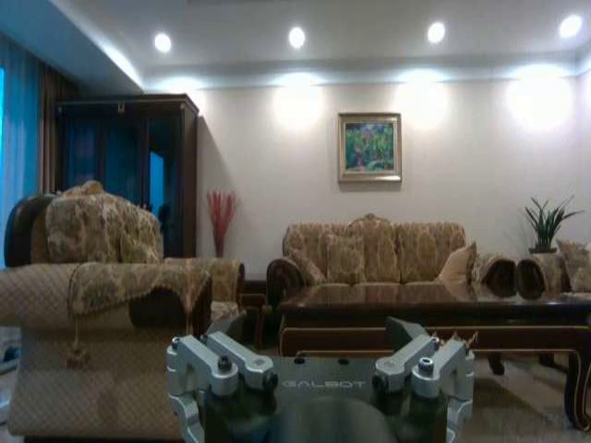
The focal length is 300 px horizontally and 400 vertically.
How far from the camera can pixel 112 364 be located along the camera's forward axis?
1454 millimetres

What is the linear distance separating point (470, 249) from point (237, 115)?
9.510 ft

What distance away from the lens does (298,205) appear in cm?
372.8

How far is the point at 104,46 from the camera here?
3.15 meters

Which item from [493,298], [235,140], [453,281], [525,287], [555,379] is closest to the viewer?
[493,298]

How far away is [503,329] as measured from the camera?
1.58 meters

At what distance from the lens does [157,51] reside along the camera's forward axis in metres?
3.56

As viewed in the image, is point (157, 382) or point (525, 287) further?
point (525, 287)

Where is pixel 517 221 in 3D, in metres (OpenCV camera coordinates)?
(2.635, -0.013, 3.614)

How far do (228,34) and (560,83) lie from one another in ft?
13.31

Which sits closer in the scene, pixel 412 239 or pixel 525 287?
pixel 525 287

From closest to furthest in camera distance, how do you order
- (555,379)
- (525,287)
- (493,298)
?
1. (493,298)
2. (555,379)
3. (525,287)

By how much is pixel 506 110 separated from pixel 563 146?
74.9 centimetres

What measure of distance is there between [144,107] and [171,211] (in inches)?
36.97

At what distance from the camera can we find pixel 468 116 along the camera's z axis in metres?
3.72

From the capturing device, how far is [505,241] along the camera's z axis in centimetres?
360.9

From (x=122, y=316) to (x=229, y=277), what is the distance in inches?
37.32

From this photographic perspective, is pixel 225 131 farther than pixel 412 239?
Yes

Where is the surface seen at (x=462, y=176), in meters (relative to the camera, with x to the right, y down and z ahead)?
(1.989, -0.434, 3.677)

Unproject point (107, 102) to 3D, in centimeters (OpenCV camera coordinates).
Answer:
(-222.9, -103.9, 339.1)

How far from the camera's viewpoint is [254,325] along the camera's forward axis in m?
2.79

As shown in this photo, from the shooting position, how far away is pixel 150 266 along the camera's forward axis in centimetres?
139.5

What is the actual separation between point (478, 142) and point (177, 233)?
3.74m
